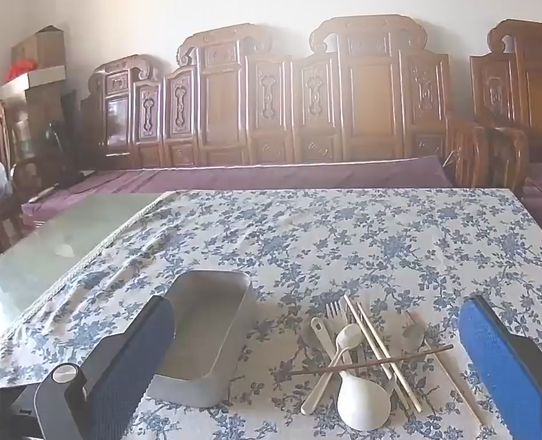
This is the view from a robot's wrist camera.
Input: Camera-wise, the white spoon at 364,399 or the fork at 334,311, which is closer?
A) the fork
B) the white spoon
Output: B) the white spoon
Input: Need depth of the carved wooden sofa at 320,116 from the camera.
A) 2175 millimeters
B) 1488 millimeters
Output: B) 1488 millimeters
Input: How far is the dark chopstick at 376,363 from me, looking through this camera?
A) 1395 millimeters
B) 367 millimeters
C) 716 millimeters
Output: B) 367 millimeters
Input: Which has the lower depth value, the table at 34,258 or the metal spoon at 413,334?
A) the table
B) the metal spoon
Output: B) the metal spoon
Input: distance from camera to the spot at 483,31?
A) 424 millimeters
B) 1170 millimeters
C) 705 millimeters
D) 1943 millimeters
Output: B) 1170 millimeters
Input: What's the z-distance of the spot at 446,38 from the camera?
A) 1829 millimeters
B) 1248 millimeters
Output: B) 1248 millimeters
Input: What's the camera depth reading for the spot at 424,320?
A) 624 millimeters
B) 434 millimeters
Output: B) 434 millimeters
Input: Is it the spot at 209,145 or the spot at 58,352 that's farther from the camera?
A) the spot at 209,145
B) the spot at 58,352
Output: A) the spot at 209,145
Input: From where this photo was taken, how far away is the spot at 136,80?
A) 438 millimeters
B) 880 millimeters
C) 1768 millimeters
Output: C) 1768 millimeters
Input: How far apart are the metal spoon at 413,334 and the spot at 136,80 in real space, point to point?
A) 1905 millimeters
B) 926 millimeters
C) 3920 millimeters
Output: A) 1905 millimeters
